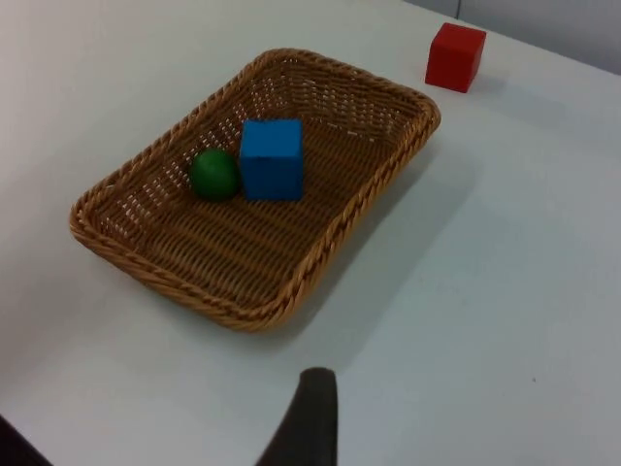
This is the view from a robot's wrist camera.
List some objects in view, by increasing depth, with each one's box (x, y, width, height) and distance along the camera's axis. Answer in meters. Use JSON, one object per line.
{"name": "brown wicker basket", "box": [70, 50, 371, 281], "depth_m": 0.480}
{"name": "blue cube", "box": [240, 119, 63, 81], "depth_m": 0.484}
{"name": "green ball", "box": [189, 149, 52, 52], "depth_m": 0.503}
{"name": "red cube", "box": [425, 23, 61, 69], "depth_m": 0.626}

